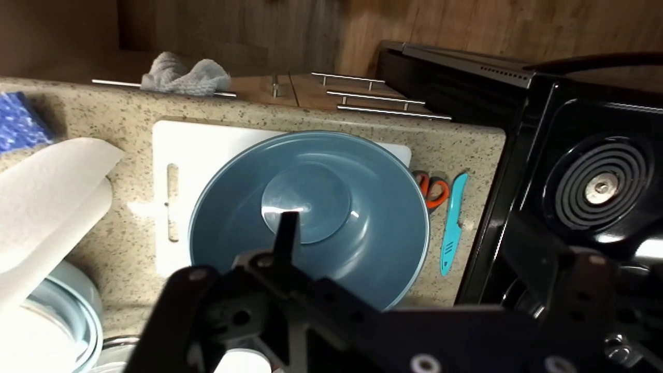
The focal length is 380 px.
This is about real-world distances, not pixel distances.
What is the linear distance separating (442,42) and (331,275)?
41.87 inches

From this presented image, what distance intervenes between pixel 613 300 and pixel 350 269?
502 millimetres

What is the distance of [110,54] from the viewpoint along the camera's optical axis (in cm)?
103.3

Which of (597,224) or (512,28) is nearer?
(597,224)

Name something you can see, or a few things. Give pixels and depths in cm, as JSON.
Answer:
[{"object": "turquoise knife", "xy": [452, 230], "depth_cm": 64.1}, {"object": "white board", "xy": [176, 137], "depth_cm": 51.4}, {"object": "grey cloth", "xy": [186, 78], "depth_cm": 56.5}, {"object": "black stove", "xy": [632, 119], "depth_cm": 54.8}]

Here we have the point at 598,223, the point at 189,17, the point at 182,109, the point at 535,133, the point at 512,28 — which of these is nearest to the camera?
the point at 182,109

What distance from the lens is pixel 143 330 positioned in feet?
0.284

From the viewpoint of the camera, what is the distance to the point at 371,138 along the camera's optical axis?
0.563m

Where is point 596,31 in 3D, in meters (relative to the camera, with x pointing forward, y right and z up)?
(1.408, 0.972, 0.577)

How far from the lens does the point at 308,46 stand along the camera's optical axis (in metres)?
1.284

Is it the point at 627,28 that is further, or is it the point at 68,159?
the point at 627,28

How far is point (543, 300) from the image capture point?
0.435 ft

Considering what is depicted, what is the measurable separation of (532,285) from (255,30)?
127.0cm

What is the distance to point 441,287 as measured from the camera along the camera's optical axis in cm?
69.4

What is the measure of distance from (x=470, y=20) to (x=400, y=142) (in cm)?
97.9

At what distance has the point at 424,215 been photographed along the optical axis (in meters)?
0.474

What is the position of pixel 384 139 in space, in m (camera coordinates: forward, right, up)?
(0.566, 0.075, 0.072)

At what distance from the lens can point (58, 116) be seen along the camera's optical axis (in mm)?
487
